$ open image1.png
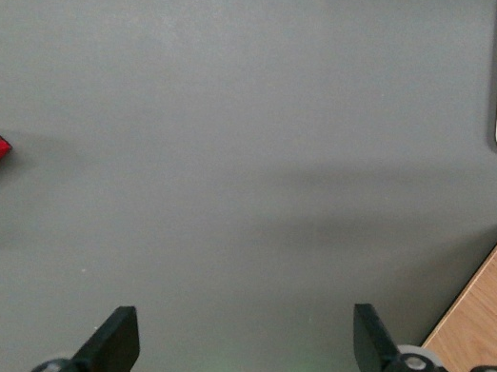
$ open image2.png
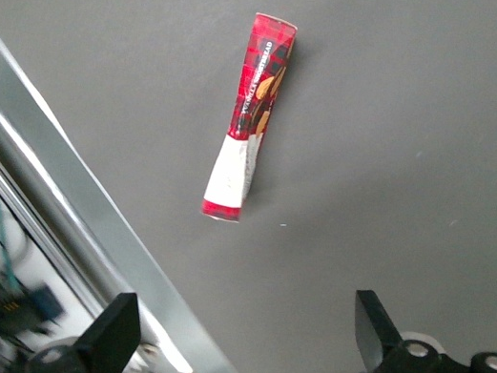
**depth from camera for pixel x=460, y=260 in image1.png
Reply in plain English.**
Maybe 0.586 m.

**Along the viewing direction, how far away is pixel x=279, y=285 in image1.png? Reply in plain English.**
Its depth is about 0.611 m.

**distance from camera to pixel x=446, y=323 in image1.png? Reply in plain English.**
It's about 0.594 m away.

